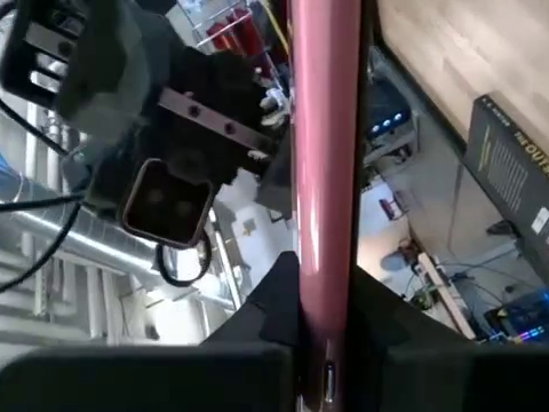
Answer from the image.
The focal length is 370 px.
| the pink phone at (327,172) or the surface at (391,261) farther away | surface at (391,261) |
| measured distance the surface at (173,306) to the pink phone at (327,172) (m) | 4.136 |
| far object the surface at (359,111) vs the surface at (173,306) | surface at (173,306) |
| 3D distance between the surface at (109,331) and the surface at (341,158) (m) | 3.658 |
| measured distance the surface at (391,261) to the surface at (53,33) (m) | 5.599 |
| distance from the surface at (359,111) to the surface at (96,95) (m) | 0.136 |
